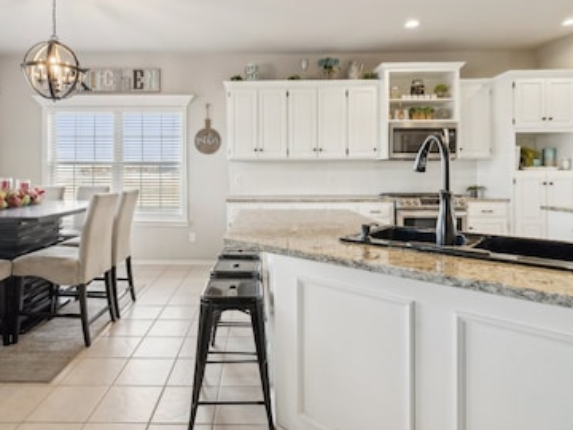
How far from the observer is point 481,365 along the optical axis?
1308mm

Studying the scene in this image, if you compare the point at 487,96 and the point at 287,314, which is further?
the point at 487,96

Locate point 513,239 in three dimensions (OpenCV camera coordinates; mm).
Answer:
(920, 83, 1741)

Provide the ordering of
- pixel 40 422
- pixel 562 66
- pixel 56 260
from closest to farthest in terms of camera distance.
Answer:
pixel 40 422 < pixel 56 260 < pixel 562 66

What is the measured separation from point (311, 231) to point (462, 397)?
3.13ft

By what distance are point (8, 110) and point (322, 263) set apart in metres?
5.03

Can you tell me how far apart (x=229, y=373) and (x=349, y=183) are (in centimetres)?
312

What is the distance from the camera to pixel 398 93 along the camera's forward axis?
15.2 ft

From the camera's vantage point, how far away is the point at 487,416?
1.33 metres

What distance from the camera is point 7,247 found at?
2.61 m

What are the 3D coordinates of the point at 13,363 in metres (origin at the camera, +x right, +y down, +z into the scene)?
(-1.73, 0.92, 2.44)

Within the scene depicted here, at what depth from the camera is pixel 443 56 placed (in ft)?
16.1

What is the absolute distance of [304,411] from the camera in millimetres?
1811

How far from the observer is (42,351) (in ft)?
8.61

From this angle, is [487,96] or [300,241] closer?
[300,241]

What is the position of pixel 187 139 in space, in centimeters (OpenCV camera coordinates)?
(-129, -99, 482)

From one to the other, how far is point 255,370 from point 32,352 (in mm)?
1499

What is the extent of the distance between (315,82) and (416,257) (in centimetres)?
348

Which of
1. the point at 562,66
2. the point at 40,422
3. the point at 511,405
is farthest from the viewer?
the point at 562,66

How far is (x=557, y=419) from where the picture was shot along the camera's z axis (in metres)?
1.22

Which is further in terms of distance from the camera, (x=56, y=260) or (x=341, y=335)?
(x=56, y=260)

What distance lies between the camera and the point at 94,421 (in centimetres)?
198

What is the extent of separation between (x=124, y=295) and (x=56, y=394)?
164cm
